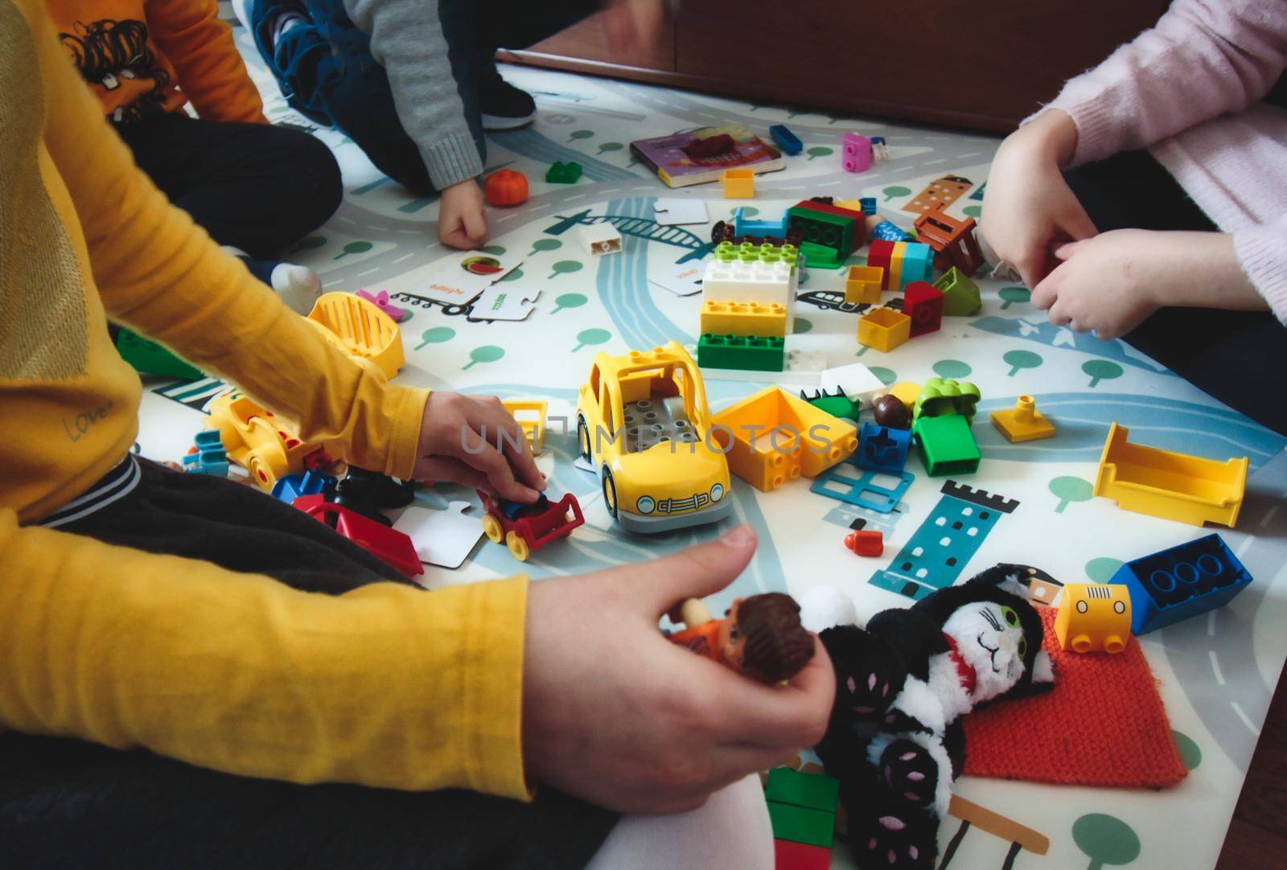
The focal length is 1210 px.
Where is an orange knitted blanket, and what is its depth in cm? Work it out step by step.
Position in the image: (1079, 726)
Endpoints: (965, 736), (1164, 718)
Apparent size = √((1164 - 965)² + (736 - 718)²) = 200 px
Physical size ≈ 9.1 cm
Distance = focal length · physical size / apparent size = 1210 · 9.1 / 200 = 55.1 cm
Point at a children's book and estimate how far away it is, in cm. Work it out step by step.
Position in the image: (705, 166)
Endpoints: (635, 157), (780, 152)
Apparent size = √((780 - 635)² + (157 - 152)²) = 145 px
Physical size ≈ 13.3 cm
Distance = focal length · physical size / apparent size = 1210 · 13.3 / 145 = 111.0 cm
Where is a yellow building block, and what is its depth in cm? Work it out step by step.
Position in the image: (1170, 482)
Endpoints: (1099, 465), (1241, 499)
Apparent size = √((1241 - 1099)² + (499 - 465)²) = 146 px
Physical size ≈ 8.0 cm
Distance = focal length · physical size / apparent size = 1210 · 8.0 / 146 = 66.3 cm
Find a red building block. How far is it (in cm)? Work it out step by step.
Position in the image: (364, 533)
Endpoints: (300, 496), (424, 569)
Apparent size = √((424 - 300)² + (569 - 496)²) = 144 px
Physical size ≈ 7.6 cm
Distance = focal length · physical size / apparent size = 1210 · 7.6 / 144 = 63.9 cm
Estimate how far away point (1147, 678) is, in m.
0.57
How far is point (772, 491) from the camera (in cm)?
69.5
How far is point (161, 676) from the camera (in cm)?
38.6
